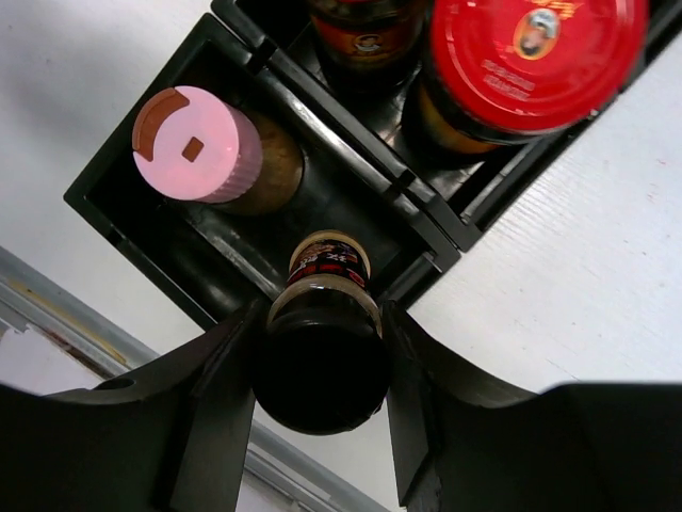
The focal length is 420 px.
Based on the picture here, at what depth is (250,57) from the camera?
19.3cm

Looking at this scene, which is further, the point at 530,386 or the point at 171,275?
the point at 530,386

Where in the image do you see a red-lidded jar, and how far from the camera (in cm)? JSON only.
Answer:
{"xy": [533, 53], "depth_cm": 13.1}

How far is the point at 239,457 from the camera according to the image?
0.109 meters

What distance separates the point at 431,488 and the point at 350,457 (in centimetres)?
24.9

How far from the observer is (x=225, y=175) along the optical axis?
0.563ft

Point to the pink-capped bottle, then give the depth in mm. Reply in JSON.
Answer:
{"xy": [197, 144], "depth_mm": 171}

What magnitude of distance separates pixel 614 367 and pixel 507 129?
219 mm

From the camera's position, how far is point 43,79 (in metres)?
0.283

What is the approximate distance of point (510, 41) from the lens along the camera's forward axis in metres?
0.131

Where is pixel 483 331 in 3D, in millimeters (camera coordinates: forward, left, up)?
(280, -95, -46)

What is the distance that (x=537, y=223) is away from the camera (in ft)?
0.878

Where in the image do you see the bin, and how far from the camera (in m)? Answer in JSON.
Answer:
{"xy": [352, 160], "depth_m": 0.197}

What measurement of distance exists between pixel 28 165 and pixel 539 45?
32.7cm

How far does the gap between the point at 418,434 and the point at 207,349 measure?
1.98 inches

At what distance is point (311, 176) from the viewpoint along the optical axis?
27.4 centimetres

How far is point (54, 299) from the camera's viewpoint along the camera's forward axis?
0.998ft

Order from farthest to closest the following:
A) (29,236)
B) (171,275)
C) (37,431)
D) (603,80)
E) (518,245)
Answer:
(29,236) > (518,245) > (171,275) > (603,80) > (37,431)

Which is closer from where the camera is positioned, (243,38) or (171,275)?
(243,38)

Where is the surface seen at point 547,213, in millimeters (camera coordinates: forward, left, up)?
(266, -132, 31)

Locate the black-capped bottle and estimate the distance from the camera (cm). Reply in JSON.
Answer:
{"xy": [325, 320], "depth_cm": 11.1}
